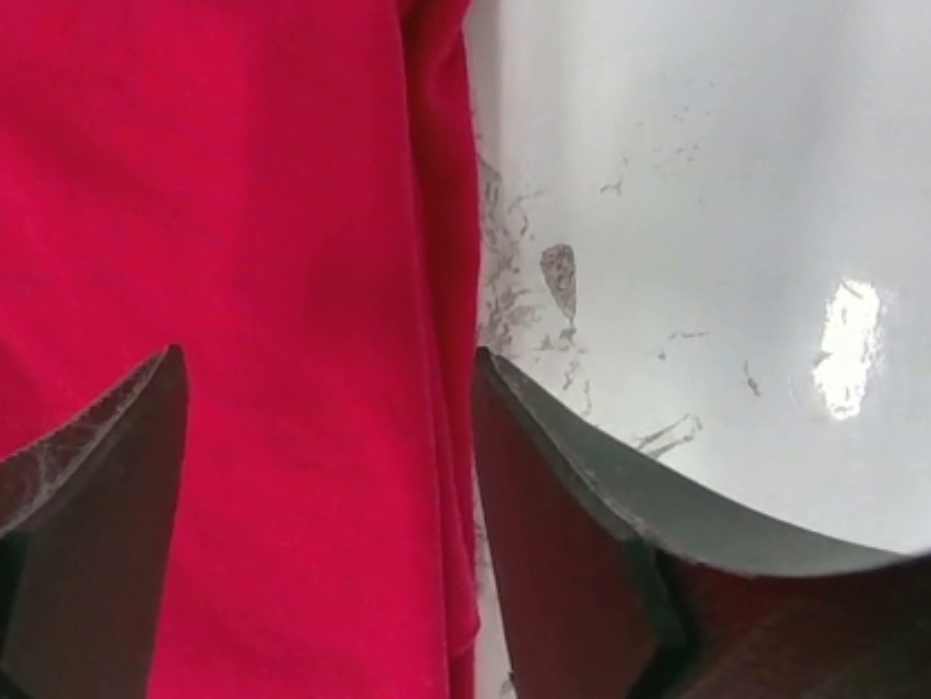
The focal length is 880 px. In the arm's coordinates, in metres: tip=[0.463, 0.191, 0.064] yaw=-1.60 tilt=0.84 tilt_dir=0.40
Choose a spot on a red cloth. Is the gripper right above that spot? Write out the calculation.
Red cloth: at (36, 146)
Spot straight below the gripper: (379, 346)
Gap right in the image ≈ -0.079 m
Gap up in the image ≈ 0.040 m
Image right, in the arm's axes = (cos(yaw), sin(yaw)) = (cos(-1.60), sin(-1.60)) = (-0.029, -1.000)
Image up, in the arm's axes = (-sin(yaw), cos(yaw)) = (1.000, -0.029)
Move = gap right × image right + gap up × image up = -0.079 × (-0.029, -1.000) + 0.040 × (1.000, -0.029) = (0.042, 0.078) m
Target = tip + move = (0.463, 0.191) + (0.042, 0.078) = (0.505, 0.269) m
Length of the move = √(0.042² + 0.078²) = 0.089 m
Lined up (within 0.02 m)? 0.089 ≥ 0.02, so no
